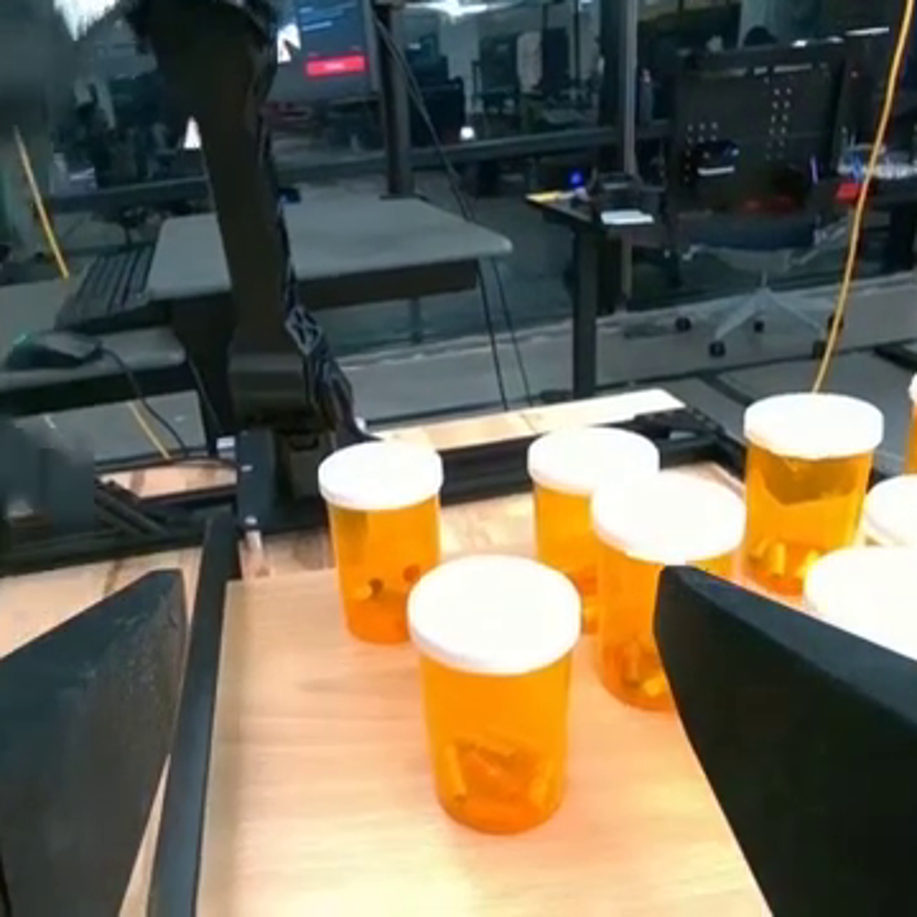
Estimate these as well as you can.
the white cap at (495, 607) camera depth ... 22.0 cm
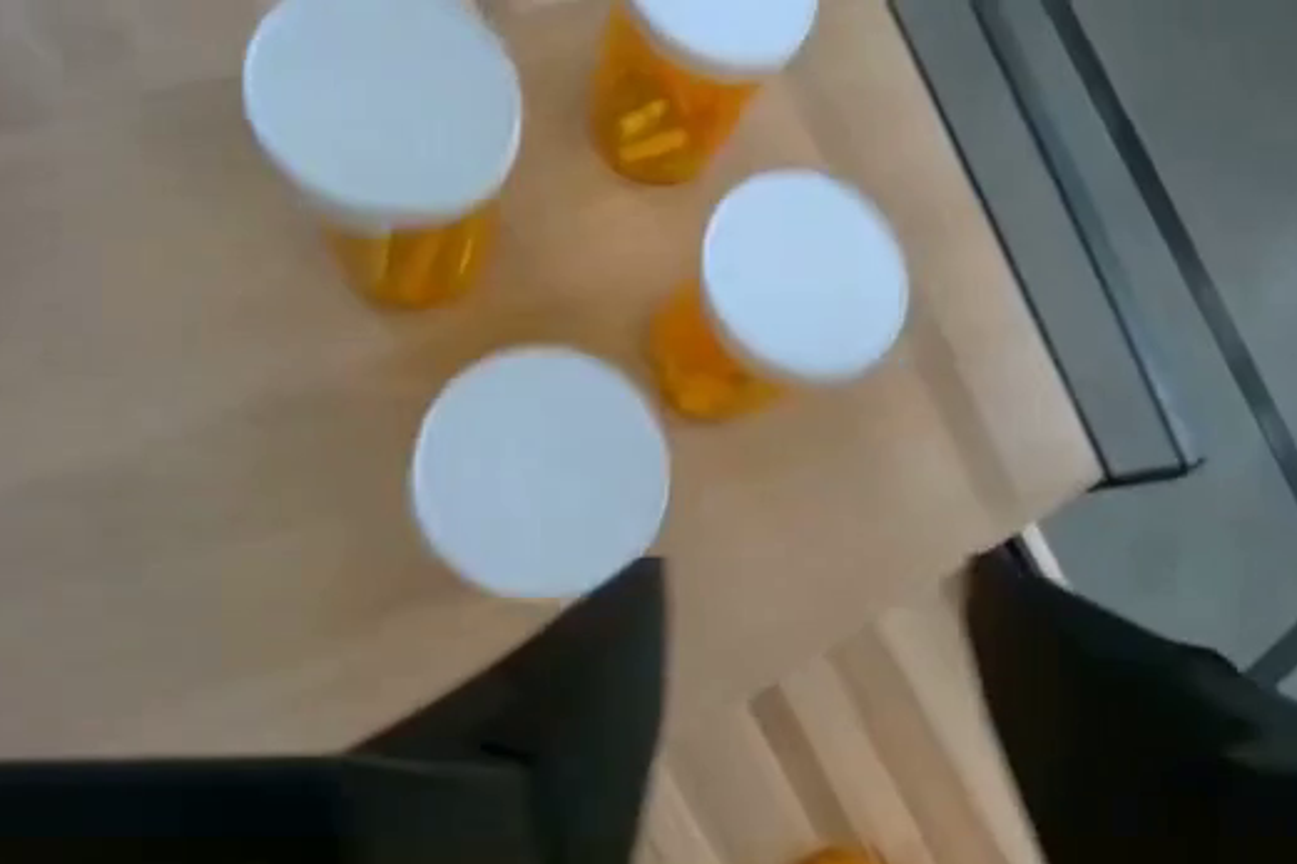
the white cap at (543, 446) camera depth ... 14.4 cm
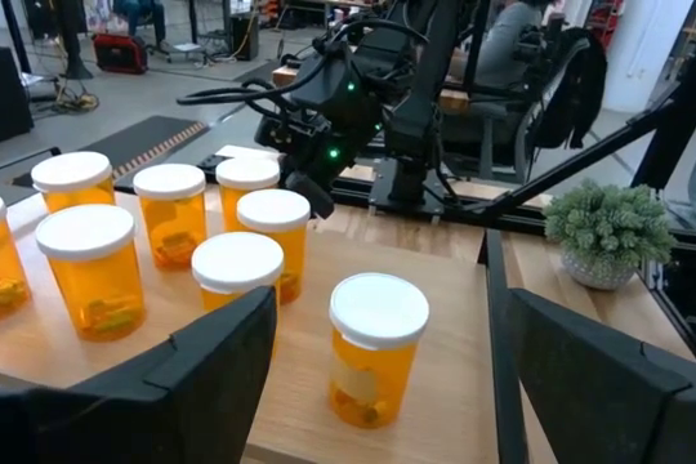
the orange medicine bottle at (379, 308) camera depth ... 18.8 cm
